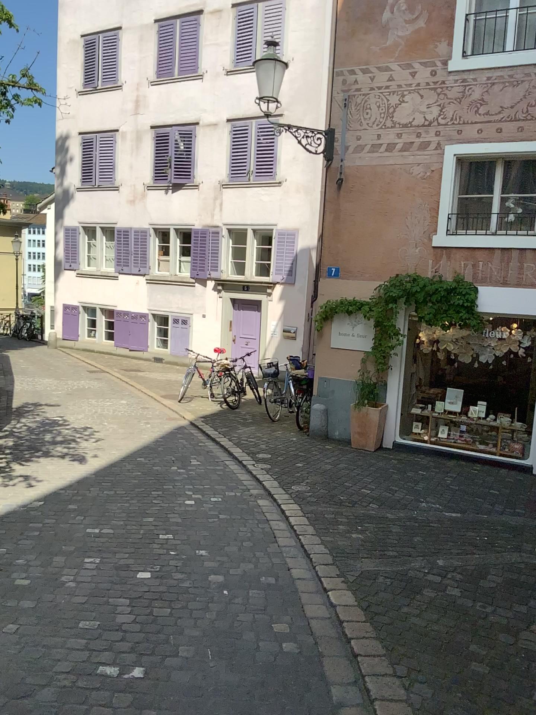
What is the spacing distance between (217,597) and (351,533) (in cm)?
157

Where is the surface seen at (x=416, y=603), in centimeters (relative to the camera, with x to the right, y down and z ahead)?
(86, 145, 347)

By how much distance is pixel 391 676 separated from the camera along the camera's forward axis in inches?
106

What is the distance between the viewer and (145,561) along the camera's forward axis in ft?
12.7

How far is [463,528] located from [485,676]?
216 cm

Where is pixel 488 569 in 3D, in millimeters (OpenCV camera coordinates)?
(1474, 1440, 3984)

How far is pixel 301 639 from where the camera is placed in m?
3.01

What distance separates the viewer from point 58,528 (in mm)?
4355

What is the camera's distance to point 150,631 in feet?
9.69

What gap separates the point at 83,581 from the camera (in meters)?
3.48

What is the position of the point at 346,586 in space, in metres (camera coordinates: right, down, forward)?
(0.48, 1.43, 3.67)

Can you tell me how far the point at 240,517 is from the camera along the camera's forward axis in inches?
196

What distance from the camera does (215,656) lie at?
2.78m

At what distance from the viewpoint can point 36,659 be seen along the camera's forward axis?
2.62 m
